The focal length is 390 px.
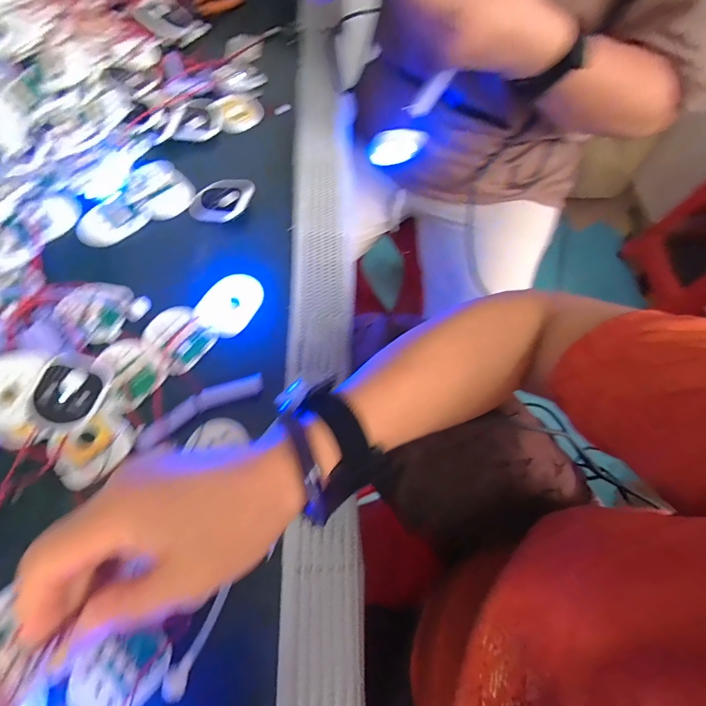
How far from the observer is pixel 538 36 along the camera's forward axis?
0.31m

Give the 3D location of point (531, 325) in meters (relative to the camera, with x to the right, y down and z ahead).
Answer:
(0.117, -0.018, 0.254)

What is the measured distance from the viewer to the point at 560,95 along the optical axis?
45.6 centimetres

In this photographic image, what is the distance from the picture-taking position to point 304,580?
277 millimetres

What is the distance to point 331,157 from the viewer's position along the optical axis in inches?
17.49

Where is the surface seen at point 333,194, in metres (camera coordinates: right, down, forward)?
(-0.022, -0.175, 0.427)

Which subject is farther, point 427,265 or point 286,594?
point 427,265

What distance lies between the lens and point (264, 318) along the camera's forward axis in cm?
36.2

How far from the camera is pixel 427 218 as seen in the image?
610 mm

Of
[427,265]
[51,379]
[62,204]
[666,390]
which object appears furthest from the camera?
[427,265]

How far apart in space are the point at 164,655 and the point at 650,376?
337 mm

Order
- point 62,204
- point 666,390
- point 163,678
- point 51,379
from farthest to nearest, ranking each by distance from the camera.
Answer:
1. point 62,204
2. point 51,379
3. point 163,678
4. point 666,390

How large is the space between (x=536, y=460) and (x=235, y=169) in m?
0.45

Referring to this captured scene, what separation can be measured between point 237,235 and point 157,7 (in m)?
0.35

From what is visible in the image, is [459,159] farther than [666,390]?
Yes

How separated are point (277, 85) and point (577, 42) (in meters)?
0.34

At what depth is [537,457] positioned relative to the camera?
0.36 metres

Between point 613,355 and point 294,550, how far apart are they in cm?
24.7

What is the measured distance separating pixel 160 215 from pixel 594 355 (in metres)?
0.41

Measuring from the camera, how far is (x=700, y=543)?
0.549 ft

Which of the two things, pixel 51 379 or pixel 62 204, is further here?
pixel 62 204

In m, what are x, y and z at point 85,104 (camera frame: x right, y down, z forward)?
(-0.295, -0.274, 0.426)

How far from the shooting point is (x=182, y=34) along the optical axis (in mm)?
510
